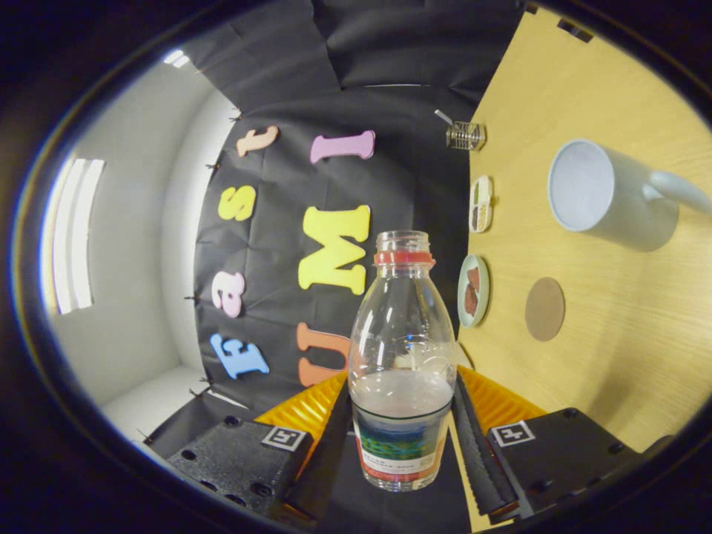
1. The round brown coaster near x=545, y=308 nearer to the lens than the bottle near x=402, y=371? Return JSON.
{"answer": false}
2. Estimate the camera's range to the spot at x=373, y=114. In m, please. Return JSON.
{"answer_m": 0.877}
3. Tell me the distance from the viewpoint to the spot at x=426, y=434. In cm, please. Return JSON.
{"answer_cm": 8.6}
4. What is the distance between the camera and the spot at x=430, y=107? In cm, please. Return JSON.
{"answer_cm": 80.8}
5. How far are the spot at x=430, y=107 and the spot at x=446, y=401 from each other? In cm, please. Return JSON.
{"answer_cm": 116.6}
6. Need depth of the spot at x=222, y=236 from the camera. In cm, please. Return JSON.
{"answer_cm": 110.1}
